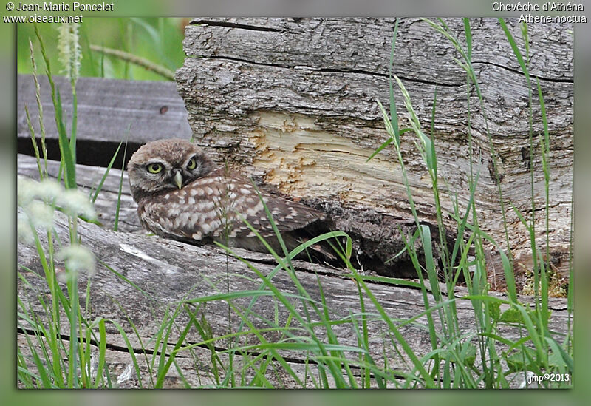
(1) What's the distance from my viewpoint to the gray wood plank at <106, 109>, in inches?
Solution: Roughly 43.0 in.
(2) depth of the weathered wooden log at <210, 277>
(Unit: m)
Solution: Maybe 1.028 m.
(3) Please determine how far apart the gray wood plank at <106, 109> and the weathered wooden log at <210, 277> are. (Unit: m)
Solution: roughly 0.254 m
